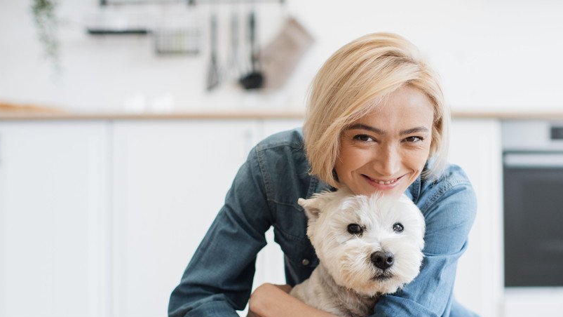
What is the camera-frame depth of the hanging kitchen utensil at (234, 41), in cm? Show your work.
Opposite edges: (236, 10), (233, 79)
Physical size parallel to the image plane: about 37.6 cm
Size in the image = sqrt((236 - 233)^2 + (79 - 10)^2) = 69 px
Focal length: about 690 px
Distance from the camera = focal length * physical size / size in the image = 690 * 37.6 / 69 = 376.0 cm
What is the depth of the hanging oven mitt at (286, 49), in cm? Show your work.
Opposite edges: (305, 27), (263, 89)
Physical size parallel to the image plane: about 40.2 cm
Size in the image = sqrt((305 - 263)^2 + (89 - 27)^2) = 75 px
Distance from the camera = focal length * physical size / size in the image = 690 * 40.2 / 75 = 369.8 cm
